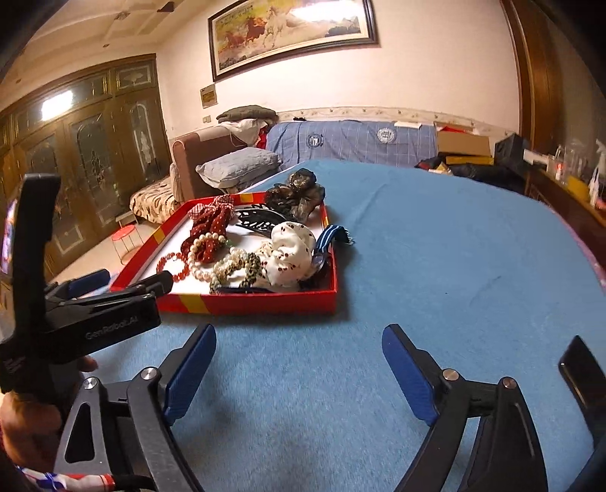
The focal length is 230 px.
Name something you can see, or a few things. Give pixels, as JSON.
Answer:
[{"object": "blue-and-white striped band", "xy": [333, 235]}]

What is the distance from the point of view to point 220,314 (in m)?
0.215

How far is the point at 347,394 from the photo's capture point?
0.146 metres

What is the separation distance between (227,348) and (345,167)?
597mm

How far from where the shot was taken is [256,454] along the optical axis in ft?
0.370

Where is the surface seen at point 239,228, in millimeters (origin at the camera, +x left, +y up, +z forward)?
(92, 51, 349)

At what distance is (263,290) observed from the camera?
21.1cm

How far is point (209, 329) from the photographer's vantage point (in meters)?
0.106

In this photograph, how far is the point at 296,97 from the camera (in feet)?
5.821

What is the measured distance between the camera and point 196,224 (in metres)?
0.303

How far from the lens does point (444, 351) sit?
158 mm

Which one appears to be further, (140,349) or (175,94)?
(175,94)

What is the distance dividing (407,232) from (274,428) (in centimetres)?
30.0

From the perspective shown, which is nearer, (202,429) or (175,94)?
(202,429)

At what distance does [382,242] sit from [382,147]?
144.2cm

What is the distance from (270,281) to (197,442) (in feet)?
0.499

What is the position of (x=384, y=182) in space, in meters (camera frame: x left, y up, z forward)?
(-0.203, 0.187, 0.502)

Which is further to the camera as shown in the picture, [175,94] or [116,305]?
[175,94]
